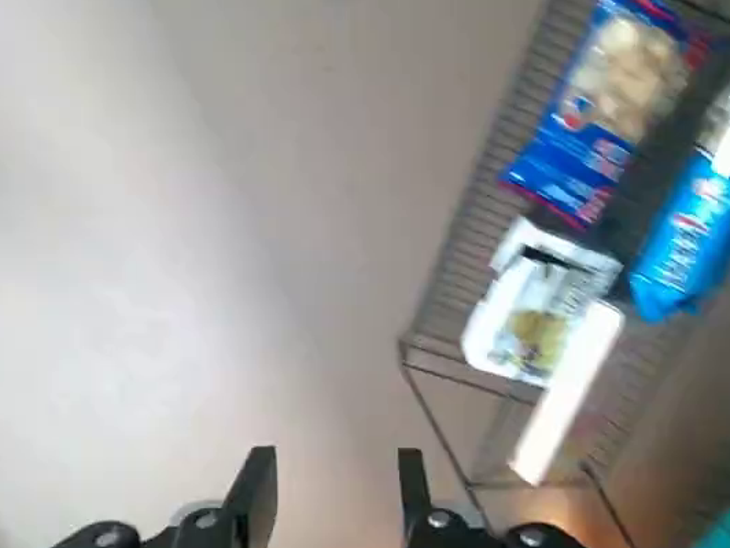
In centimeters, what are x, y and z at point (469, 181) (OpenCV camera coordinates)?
(10.7, -9.4, 54.5)

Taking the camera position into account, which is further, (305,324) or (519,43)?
(305,324)

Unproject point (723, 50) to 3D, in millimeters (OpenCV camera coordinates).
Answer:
(337, -210, 498)

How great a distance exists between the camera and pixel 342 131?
0.533 m

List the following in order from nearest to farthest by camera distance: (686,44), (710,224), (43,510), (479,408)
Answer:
(710,224) → (686,44) → (479,408) → (43,510)

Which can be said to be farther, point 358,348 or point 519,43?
point 358,348

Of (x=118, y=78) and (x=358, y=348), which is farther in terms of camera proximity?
(x=358, y=348)

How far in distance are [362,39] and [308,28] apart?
0.052m

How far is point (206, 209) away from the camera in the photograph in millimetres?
561

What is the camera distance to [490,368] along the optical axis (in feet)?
1.831

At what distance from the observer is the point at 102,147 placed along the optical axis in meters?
0.541

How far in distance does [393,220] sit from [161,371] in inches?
12.79

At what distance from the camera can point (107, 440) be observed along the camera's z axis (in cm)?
65.5

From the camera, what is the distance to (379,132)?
53.3 cm

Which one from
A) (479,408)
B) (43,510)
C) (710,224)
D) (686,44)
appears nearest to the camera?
(710,224)

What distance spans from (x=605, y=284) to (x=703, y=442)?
11.29 inches

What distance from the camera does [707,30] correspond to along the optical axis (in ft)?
1.535

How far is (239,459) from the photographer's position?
661 mm

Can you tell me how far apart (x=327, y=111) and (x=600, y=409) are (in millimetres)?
368

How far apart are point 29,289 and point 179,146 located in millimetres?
243

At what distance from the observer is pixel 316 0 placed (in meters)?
0.496

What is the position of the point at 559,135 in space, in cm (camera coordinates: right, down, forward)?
(17.5, -12.5, 47.8)

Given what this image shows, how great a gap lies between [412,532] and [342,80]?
47.8cm
